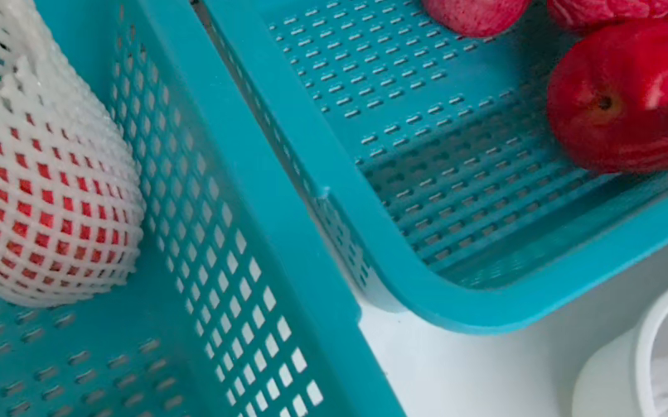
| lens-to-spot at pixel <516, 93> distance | 0.359 metres |
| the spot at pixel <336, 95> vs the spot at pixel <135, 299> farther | The spot at pixel <336, 95> |
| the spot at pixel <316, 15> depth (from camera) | 0.356 metres |
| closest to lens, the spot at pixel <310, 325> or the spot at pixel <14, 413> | The spot at pixel <310, 325> |
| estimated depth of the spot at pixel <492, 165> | 0.329 metres |
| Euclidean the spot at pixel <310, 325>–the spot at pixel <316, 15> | 0.244 metres |
